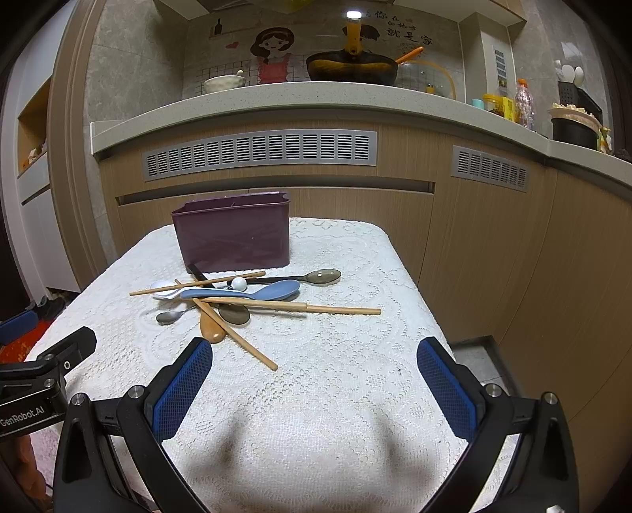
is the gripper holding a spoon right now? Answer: no, there's nothing between the gripper's jaws.
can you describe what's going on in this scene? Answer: a gripper with blue pads is held over a table with a white patterned tablecloth, where spoons and sticks lie in a loose pile by a purple container. behind the table is a curved kitchen counter with wood-look panels, and a black pan and some bottles sit on top of it.
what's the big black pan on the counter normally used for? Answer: cooking or frying food
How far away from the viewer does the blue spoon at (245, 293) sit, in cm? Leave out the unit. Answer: 31.0
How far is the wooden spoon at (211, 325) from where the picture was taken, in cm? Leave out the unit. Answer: 25.5
